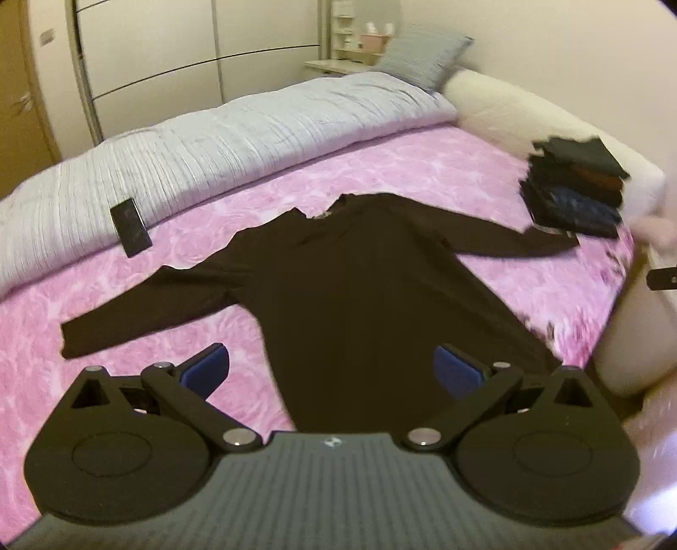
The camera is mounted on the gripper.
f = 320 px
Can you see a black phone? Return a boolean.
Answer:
true
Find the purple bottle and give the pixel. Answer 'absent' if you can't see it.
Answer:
absent
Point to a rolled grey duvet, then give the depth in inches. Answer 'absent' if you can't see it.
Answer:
(254, 135), 32.6 inches
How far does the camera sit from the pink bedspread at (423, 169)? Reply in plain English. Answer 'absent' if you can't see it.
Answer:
I'd say 34.0 inches.
